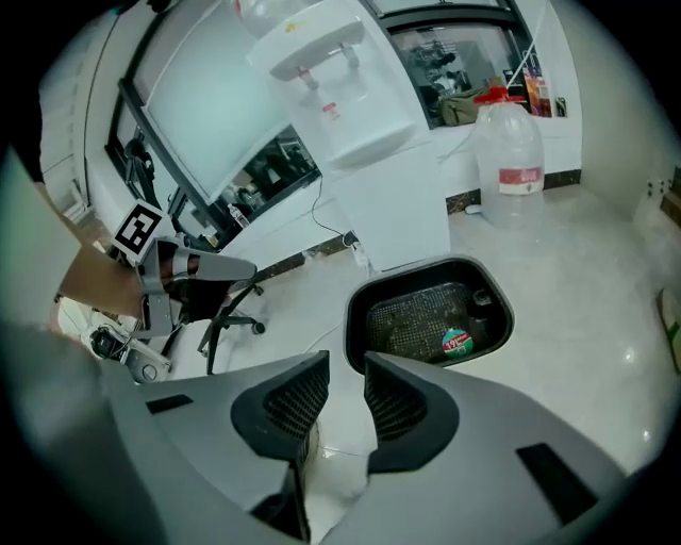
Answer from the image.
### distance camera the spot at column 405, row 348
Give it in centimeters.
It's 27.2 centimeters away.

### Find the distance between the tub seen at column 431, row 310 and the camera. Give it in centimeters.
Its depth is about 29.3 centimeters.

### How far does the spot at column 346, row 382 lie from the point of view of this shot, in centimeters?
It's about 41.1 centimeters away.

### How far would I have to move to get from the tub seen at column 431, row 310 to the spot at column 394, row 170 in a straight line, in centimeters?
Looks like 34.9 centimeters.

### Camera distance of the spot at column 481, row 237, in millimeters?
Close to 511 millimeters.

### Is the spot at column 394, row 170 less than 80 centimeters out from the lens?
Yep

